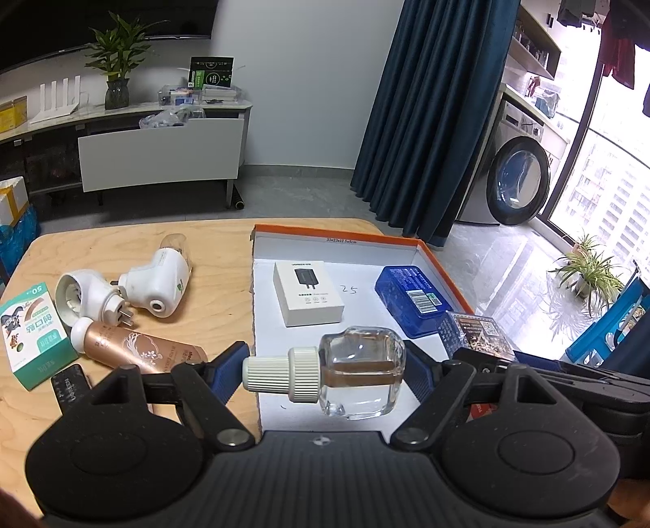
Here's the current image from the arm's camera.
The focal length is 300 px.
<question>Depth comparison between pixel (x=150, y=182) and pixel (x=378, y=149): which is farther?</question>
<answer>Pixel (x=378, y=149).</answer>
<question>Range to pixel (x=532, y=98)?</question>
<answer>6.0 feet or so.</answer>
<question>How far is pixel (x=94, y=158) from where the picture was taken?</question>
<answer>Estimated at 2.4 feet.</answer>
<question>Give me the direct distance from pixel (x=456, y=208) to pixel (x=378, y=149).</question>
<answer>I'd say 1.7 feet.</answer>
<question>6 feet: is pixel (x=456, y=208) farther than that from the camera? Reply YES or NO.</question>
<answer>NO</answer>
